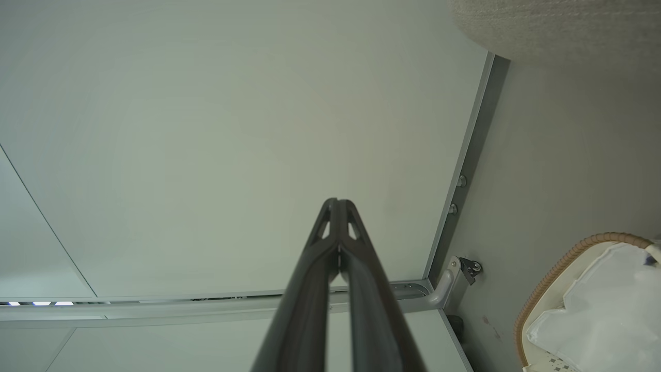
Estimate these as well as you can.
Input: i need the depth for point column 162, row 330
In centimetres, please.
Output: 72.2
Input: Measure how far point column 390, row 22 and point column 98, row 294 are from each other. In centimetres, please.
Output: 120.3
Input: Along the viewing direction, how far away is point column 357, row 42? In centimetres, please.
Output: 54.1
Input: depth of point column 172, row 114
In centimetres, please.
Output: 57.6
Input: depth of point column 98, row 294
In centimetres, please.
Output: 83.0
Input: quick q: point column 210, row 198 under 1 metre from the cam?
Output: yes
